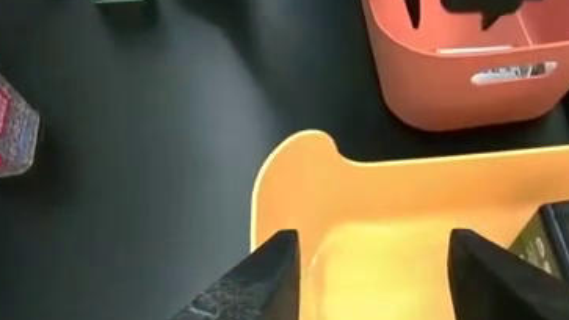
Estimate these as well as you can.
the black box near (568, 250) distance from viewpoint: 279 millimetres
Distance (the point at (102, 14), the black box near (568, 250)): 485 millimetres
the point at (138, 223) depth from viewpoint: 418 millimetres
